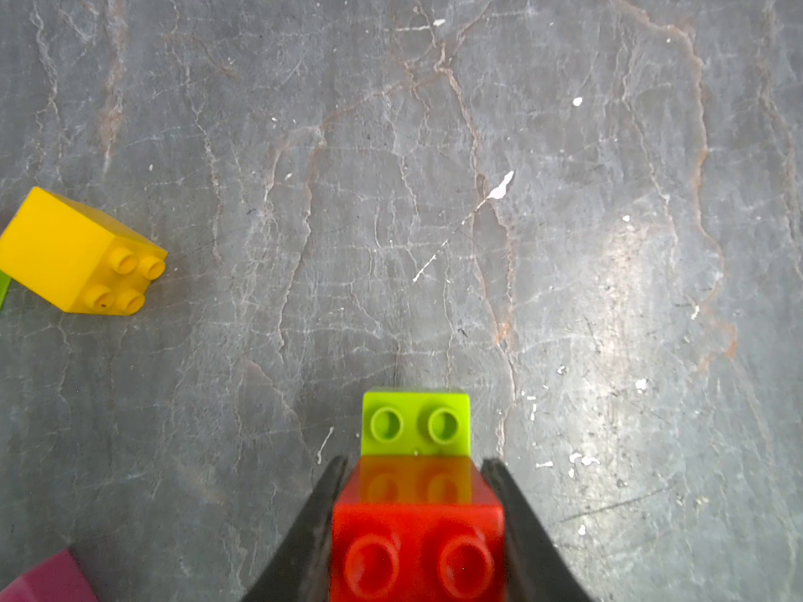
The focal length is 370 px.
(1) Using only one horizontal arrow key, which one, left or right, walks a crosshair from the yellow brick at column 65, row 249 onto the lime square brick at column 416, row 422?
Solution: right
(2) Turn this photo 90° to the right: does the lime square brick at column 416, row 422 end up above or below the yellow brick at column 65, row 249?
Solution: below
